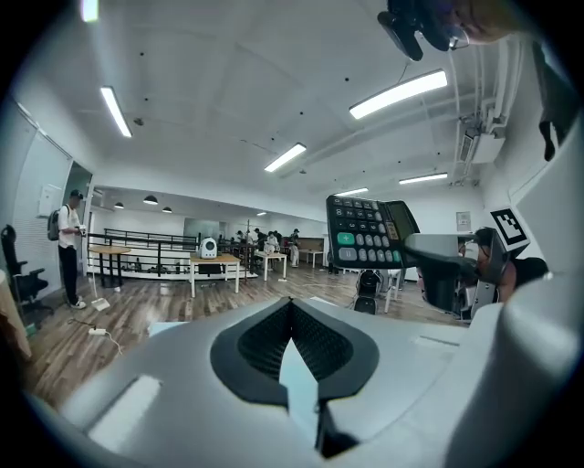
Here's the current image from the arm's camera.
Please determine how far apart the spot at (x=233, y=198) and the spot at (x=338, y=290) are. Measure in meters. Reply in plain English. The distance is about 3.65 m.
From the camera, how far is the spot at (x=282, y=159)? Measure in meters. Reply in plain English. The depth is 2.36 m.
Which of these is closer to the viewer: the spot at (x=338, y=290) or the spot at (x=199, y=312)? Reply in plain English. The closer one is the spot at (x=199, y=312).
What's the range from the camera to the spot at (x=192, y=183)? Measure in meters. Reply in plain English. 2.86 m from the camera.
